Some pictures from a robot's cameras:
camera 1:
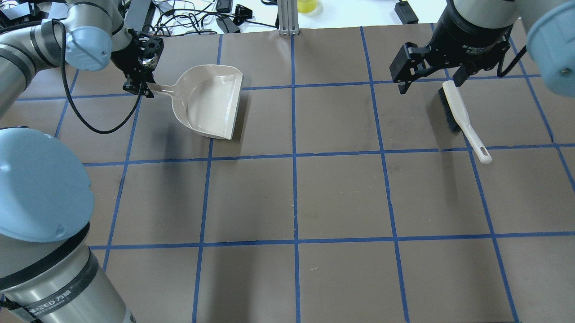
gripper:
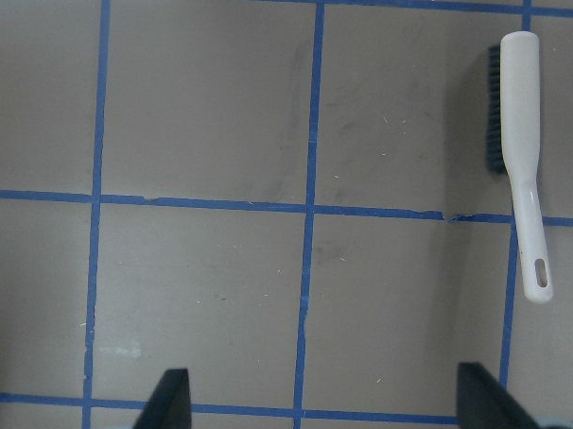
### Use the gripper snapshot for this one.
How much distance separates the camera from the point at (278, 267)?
50.4 centimeters

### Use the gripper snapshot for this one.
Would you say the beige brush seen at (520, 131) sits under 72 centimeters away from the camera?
yep

